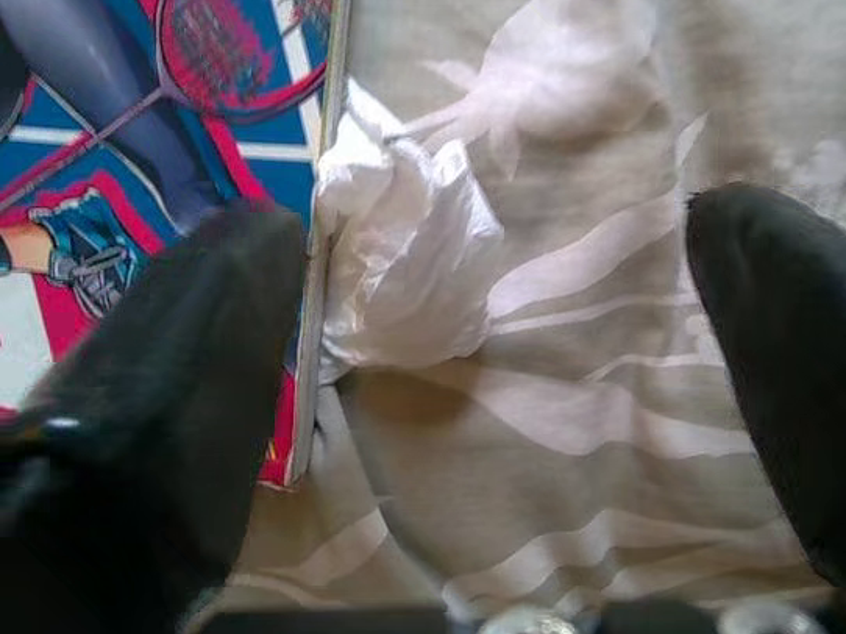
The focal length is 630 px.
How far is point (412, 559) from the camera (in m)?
0.156
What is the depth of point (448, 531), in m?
0.152
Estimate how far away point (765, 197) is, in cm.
8.4
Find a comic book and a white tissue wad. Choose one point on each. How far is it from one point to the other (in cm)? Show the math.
Comic book: pixel (164, 58), depth ≈ 13.1 cm
White tissue wad: pixel (414, 261), depth ≈ 12.9 cm
Gap across the image ≈ 6.8 cm
Depth gap = 13.1 − 12.9 = 0.2 cm
Total distance = √(gap across the image² + depth gap²) = √(6.8² + 0.2²) = 6.8 cm
